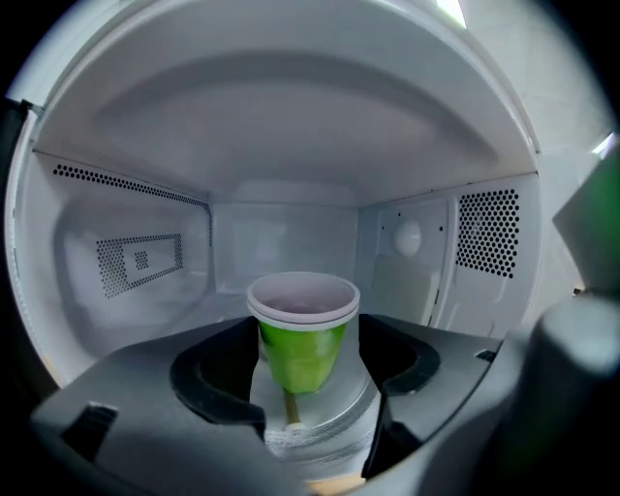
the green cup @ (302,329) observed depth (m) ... 0.065
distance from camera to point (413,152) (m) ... 0.102
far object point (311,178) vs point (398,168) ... point (311,178)
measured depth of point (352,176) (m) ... 0.175
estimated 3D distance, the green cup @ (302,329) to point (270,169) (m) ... 0.169
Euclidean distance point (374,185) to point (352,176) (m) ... 0.045
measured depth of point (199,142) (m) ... 0.090
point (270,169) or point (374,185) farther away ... point (374,185)
